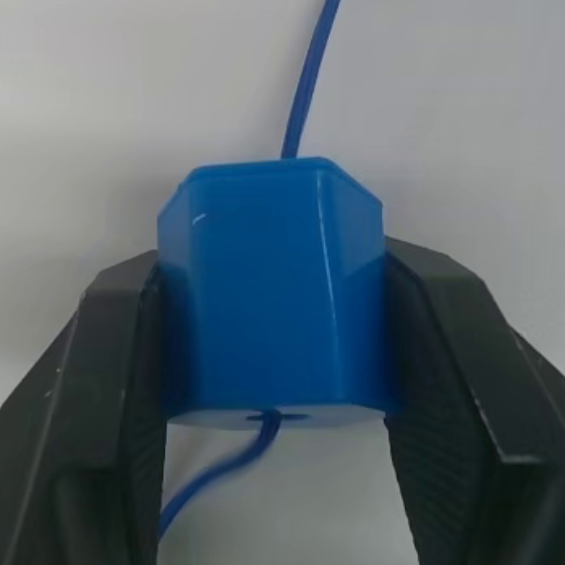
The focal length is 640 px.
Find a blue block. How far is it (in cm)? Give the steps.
Position in the image: (271, 246)
Opposite edges: (268, 162), (279, 408)
Size in pixels = √((279 − 268)² + (408 − 162)²) = 246 px
Actual size ≈ 2.9 cm
Depth = focal length × actual size ÷ size in pixels = 640 × 2.9 ÷ 246 = 7.5 cm
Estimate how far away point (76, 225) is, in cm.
10.5
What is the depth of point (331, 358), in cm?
7.2
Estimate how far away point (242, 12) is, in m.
0.107
